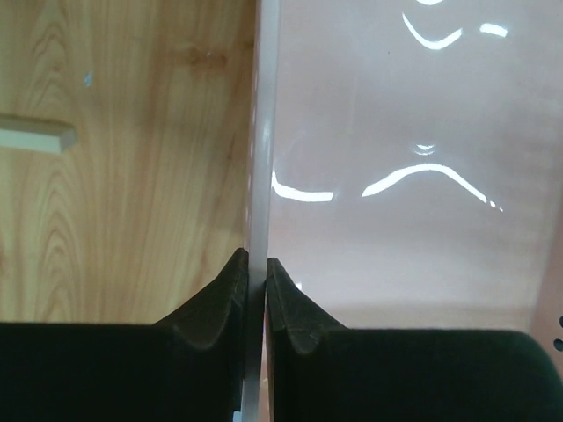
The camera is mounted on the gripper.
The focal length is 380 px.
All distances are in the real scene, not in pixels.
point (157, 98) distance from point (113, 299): 19 cm
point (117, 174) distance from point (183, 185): 5 cm
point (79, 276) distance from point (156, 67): 20 cm
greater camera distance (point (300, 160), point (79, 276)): point (79, 276)
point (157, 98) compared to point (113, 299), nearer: point (157, 98)
